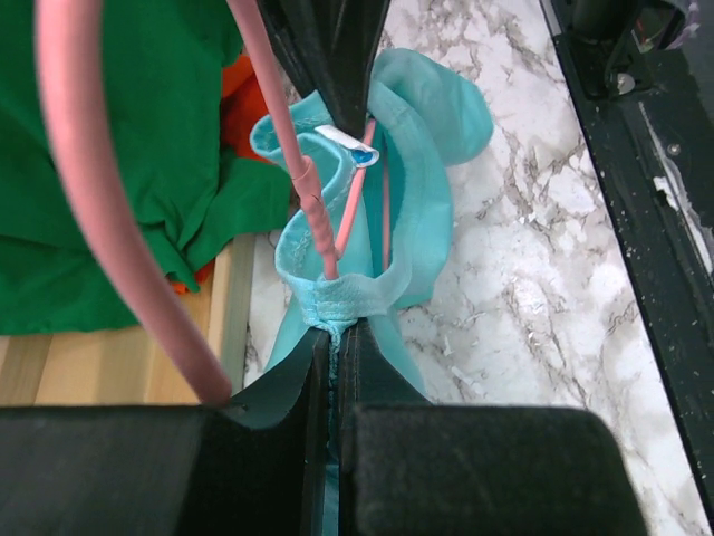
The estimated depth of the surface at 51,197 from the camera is 37.2 centimeters.
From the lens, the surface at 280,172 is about 43.1 centimeters away.
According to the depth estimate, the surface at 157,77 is 35.1 centimeters from the camera.
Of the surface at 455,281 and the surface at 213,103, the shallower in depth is the surface at 213,103.
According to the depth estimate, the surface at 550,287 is 41.5 centimeters from the camera.
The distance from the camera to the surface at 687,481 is 34.0 centimeters.
